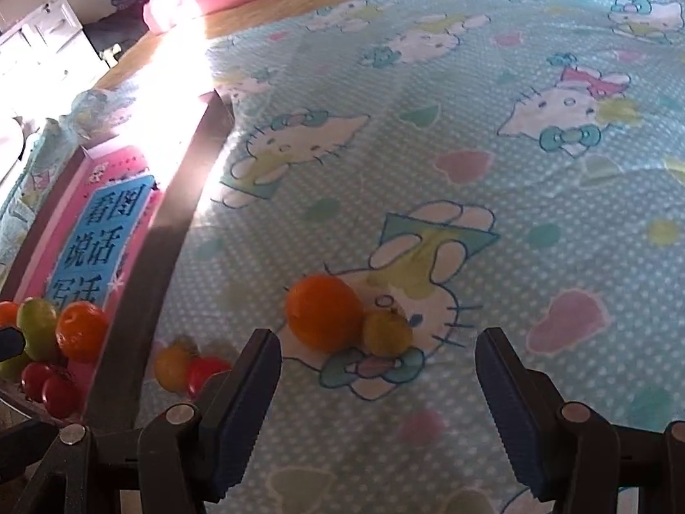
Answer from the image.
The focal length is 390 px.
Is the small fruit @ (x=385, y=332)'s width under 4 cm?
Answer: Yes.
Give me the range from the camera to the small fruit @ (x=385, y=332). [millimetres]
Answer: Approximately 170 mm.
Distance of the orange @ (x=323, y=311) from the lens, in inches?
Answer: Maybe 6.7 in.
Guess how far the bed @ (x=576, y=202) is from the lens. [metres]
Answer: The camera is 0.194 m from the bed @ (x=576, y=202).
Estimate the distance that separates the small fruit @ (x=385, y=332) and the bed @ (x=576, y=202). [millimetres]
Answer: Estimated: 122 mm.
